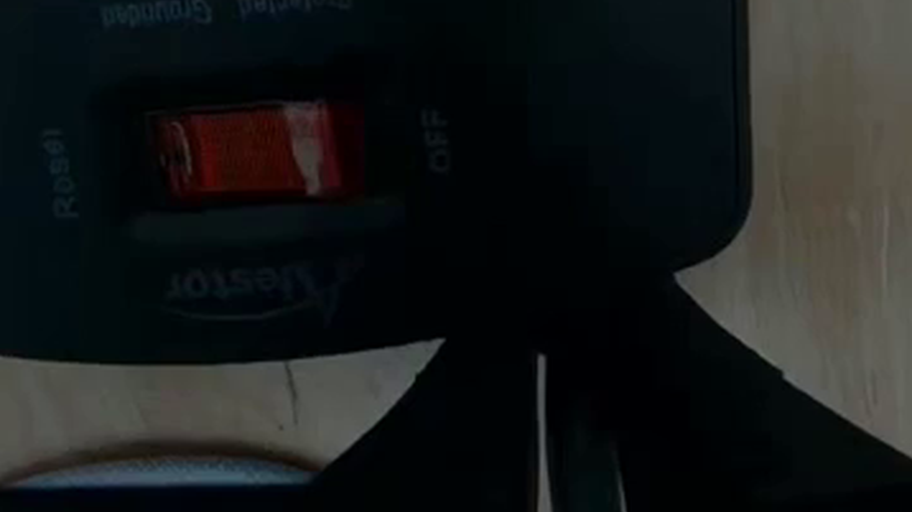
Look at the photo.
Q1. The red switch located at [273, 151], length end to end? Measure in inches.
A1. 0.8 inches.

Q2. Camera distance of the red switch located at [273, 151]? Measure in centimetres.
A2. 7.9 centimetres.

